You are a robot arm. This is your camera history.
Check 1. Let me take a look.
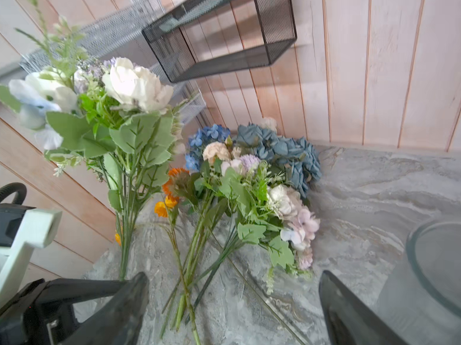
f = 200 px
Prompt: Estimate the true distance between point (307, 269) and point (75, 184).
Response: Close to 63 cm.

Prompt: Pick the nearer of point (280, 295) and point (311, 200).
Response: Point (280, 295) is the nearer one.

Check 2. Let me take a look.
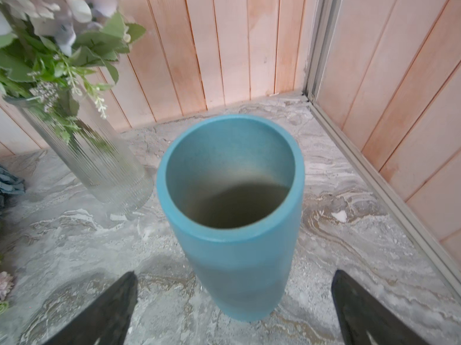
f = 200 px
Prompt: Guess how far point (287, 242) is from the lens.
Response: 10 cm or so.

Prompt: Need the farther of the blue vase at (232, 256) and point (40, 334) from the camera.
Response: I'd go with point (40, 334).

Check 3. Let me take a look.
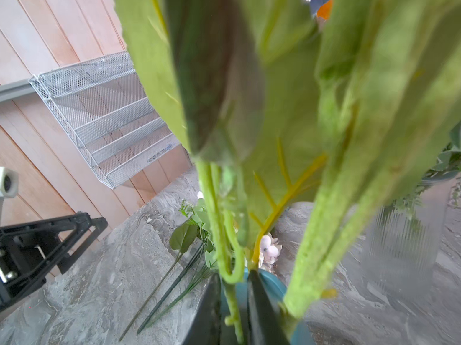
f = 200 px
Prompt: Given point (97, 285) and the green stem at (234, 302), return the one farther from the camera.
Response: Point (97, 285) sits farther back.

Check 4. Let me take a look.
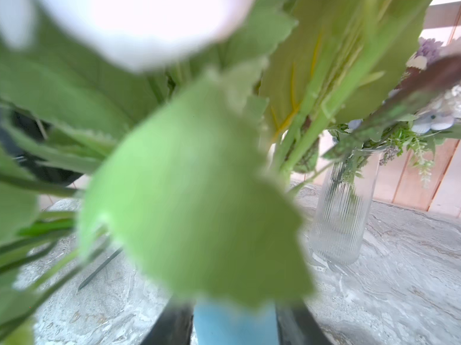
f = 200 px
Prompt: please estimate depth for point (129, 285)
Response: It's about 34 cm away.

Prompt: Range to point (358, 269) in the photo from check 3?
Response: Estimated at 33 cm.

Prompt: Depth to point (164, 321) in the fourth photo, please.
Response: Estimated at 7 cm.

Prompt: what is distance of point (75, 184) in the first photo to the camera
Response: Around 57 cm.

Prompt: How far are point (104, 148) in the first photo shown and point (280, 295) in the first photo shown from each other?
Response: Around 32 cm.

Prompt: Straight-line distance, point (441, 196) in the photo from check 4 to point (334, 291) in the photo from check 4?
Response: ~35 cm

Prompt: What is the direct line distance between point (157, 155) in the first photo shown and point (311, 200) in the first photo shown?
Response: Roughly 34 cm in a straight line.

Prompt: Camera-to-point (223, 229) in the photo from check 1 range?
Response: It's 47 cm away.

